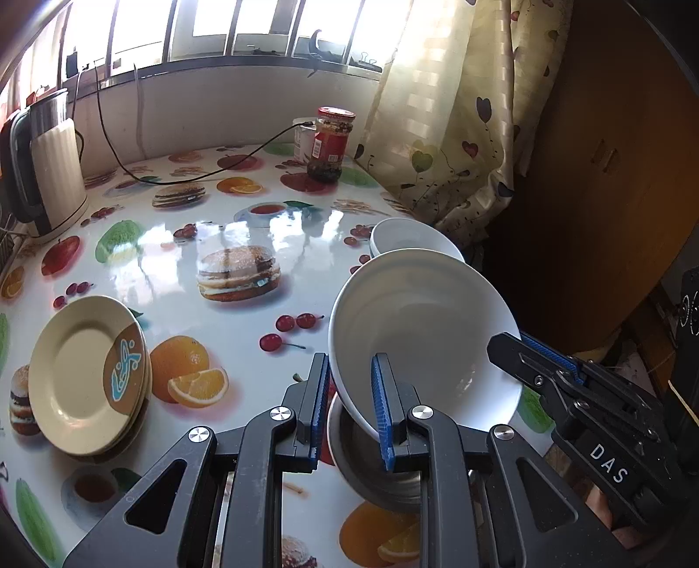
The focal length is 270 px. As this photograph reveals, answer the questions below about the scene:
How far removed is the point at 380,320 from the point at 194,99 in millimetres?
605

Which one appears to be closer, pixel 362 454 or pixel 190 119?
pixel 362 454

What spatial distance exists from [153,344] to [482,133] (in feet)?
2.431

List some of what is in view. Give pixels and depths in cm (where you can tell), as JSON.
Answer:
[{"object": "kettle", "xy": [48, 171]}, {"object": "table", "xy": [245, 323], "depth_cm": 24.2}, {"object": "jar", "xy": [332, 144], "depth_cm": 41.1}]

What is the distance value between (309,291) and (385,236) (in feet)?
0.343

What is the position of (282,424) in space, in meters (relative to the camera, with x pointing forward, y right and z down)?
(0.073, -0.020, 0.040)

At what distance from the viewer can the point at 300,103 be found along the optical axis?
51.7cm

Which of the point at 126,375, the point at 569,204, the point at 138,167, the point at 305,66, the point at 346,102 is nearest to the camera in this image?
the point at 126,375

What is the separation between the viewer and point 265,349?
0.231 meters

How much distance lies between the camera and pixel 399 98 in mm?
477

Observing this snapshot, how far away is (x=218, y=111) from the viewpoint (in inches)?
17.48

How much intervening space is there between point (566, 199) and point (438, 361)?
928 millimetres

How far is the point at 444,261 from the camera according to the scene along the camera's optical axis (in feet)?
0.489

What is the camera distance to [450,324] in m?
0.157

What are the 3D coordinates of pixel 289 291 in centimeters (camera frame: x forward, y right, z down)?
(28.1, -6.1, -0.2)

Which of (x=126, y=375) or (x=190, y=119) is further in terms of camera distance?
(x=190, y=119)

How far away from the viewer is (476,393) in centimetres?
13.9

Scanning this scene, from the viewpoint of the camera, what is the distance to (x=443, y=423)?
7.2 centimetres
